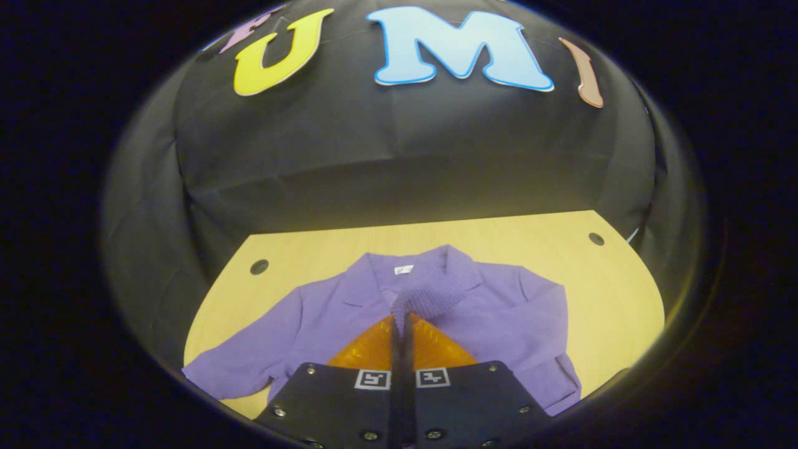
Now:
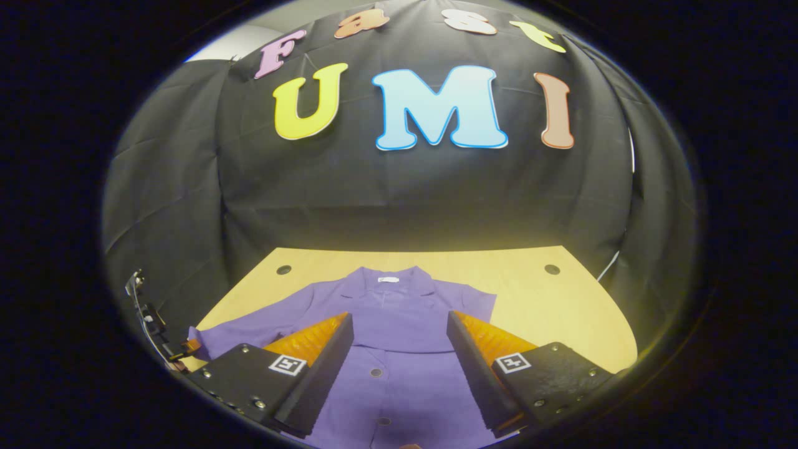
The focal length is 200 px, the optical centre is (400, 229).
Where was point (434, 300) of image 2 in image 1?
[486, 296]
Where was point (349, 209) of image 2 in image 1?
[339, 170]
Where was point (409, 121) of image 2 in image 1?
[423, 52]
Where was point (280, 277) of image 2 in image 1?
[255, 279]
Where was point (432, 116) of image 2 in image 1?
[455, 48]
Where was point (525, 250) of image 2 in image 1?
[561, 217]
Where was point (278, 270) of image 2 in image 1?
[252, 269]
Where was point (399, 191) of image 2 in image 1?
[412, 139]
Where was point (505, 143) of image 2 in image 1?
[550, 88]
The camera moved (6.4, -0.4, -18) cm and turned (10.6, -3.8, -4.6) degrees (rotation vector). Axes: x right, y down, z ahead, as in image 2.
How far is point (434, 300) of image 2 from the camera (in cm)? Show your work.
In image 1: (486, 296)
Lens distortion: too large to triangulate
Depth by eye ≈ 42.6 cm
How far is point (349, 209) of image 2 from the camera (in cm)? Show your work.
In image 1: (339, 170)
Lens distortion: too large to triangulate
Depth by eye ≈ 60.4 cm
